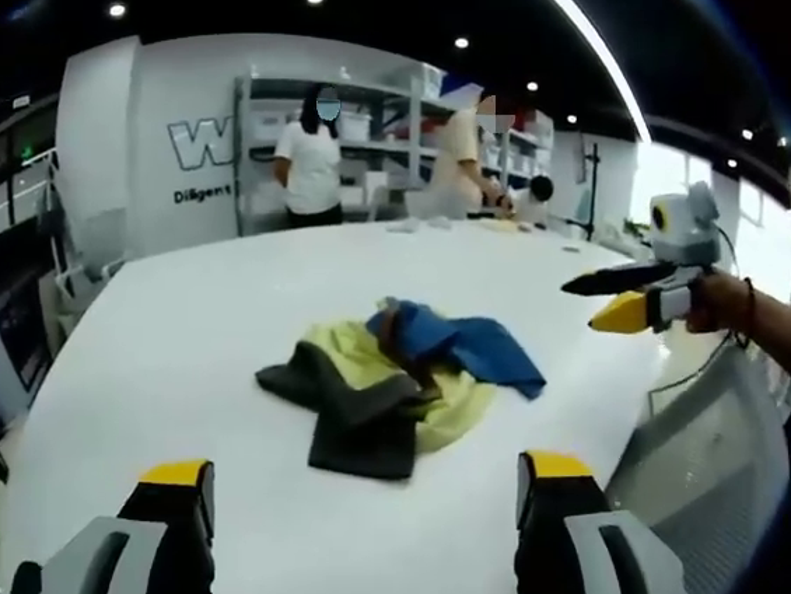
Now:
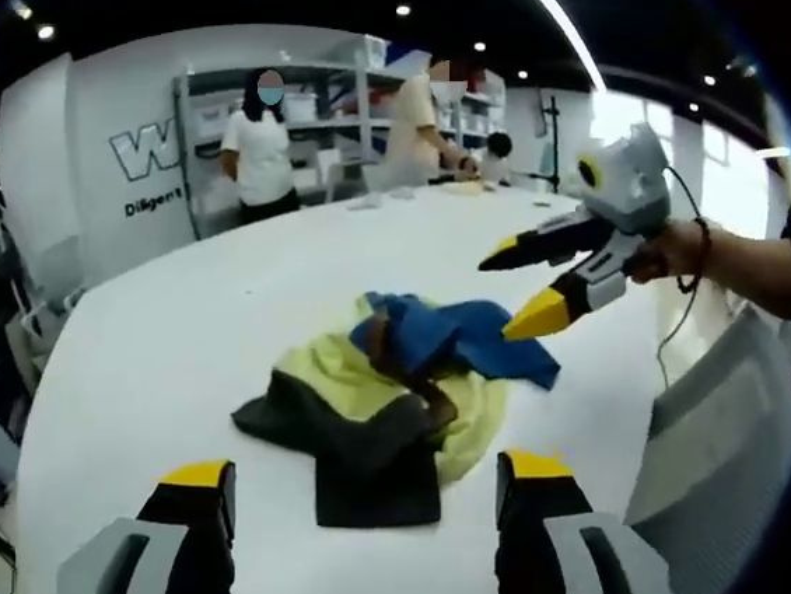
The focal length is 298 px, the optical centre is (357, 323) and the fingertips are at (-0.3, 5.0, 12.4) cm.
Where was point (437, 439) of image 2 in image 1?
[420, 412]
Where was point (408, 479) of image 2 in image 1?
[390, 442]
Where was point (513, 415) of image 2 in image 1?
[495, 412]
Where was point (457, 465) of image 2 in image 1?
[435, 438]
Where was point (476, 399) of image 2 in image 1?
[461, 389]
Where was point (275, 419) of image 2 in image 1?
[292, 381]
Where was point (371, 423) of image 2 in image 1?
[368, 390]
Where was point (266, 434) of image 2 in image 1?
[282, 392]
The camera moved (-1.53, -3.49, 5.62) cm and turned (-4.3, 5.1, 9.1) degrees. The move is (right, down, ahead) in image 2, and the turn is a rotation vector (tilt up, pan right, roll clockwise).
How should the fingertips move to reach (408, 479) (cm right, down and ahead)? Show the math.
Same point in image 1: (390, 442)
Lens distortion: too large to triangulate
Depth by eye ≈ 19.2 cm
Right of the camera ≈ 3.6 cm
Down from the camera ≈ 11.3 cm
From the fingertips = (right, down, depth) - fingertips = (3.6, 11.3, 19.2) - (-0.3, 5.0, 12.4) = (3.9, 6.3, 6.8) cm
Between the fingers? no
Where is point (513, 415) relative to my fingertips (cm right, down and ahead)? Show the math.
Same point in image 1: (495, 412)
Lens distortion: too large to triangulate
Depth by eye ≈ 23.8 cm
Right of the camera ≈ 14.3 cm
Down from the camera ≈ 8.4 cm
From the fingertips = (right, down, depth) - fingertips = (14.3, 8.4, 23.8) - (-0.3, 5.0, 12.4) = (14.6, 3.4, 11.4) cm
Between the fingers? no
